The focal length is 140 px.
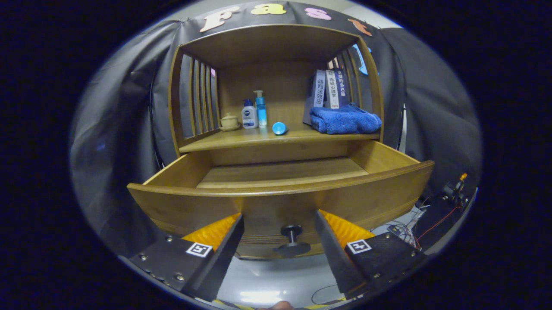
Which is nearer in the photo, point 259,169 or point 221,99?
point 259,169

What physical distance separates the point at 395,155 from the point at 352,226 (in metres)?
0.23

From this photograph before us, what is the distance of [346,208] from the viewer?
0.14 metres

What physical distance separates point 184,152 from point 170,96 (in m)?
0.18

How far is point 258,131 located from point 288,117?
228 millimetres

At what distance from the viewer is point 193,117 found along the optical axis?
0.37 m

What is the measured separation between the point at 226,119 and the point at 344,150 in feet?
1.53

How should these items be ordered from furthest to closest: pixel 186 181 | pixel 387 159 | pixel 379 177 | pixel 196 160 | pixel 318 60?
pixel 318 60, pixel 196 160, pixel 186 181, pixel 387 159, pixel 379 177

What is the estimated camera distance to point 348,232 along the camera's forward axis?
91mm

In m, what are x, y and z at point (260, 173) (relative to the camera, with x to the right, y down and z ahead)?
(-0.055, 0.042, 0.406)

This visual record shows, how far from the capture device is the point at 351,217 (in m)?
0.15

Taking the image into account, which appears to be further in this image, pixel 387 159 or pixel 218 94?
pixel 218 94

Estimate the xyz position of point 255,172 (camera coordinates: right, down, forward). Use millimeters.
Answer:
(-70, 41, 411)

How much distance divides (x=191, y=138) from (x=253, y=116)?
10.42 inches

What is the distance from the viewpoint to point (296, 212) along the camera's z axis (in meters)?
0.14

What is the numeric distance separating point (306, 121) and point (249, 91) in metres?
0.31

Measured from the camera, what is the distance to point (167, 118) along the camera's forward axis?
55.1cm

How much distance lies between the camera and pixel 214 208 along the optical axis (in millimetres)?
134

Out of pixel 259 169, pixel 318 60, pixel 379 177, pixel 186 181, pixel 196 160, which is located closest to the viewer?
pixel 379 177

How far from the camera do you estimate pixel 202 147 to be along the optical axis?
30.2 centimetres

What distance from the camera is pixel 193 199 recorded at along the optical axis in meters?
0.13

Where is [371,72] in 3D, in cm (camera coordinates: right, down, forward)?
(25.4, -28.2, 25.1)

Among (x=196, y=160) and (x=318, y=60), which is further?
(x=318, y=60)
